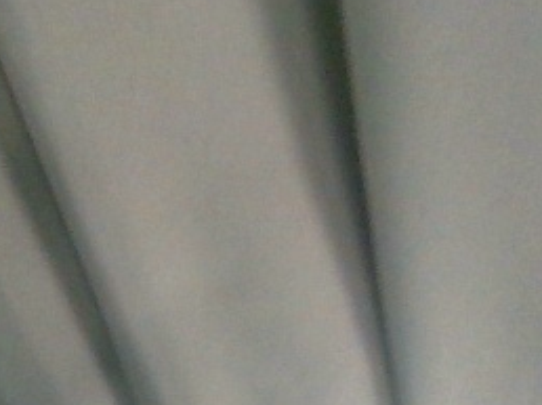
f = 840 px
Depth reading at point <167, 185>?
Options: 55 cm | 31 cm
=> 31 cm
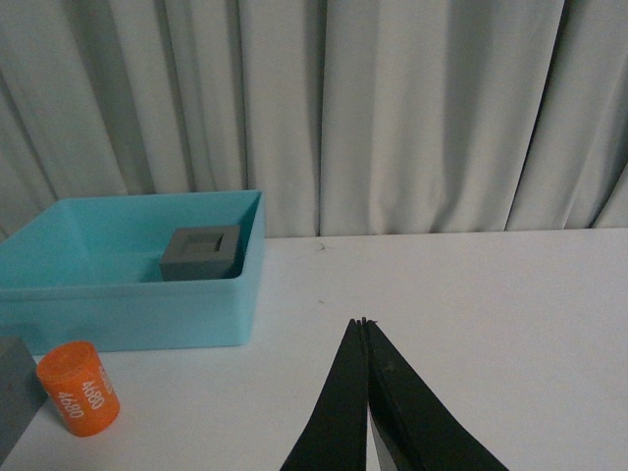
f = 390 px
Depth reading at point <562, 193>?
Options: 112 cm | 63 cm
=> 63 cm
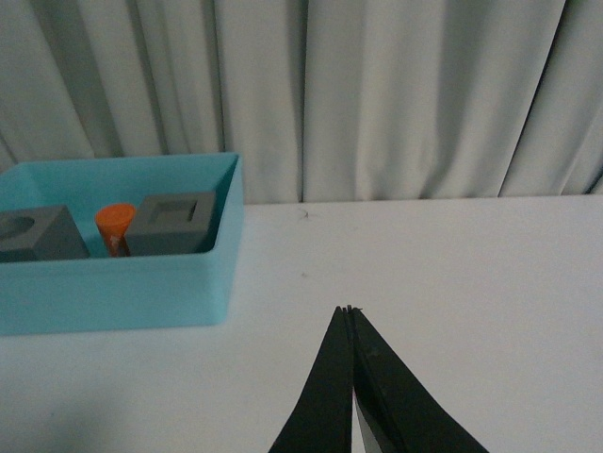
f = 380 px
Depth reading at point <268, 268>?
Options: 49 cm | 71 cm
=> 49 cm
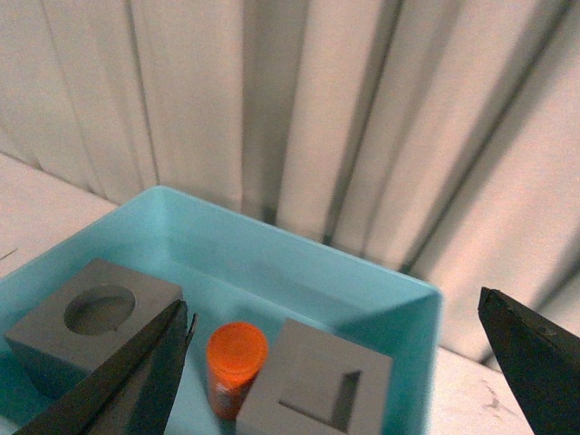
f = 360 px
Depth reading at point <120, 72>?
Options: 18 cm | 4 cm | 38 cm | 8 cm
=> 38 cm
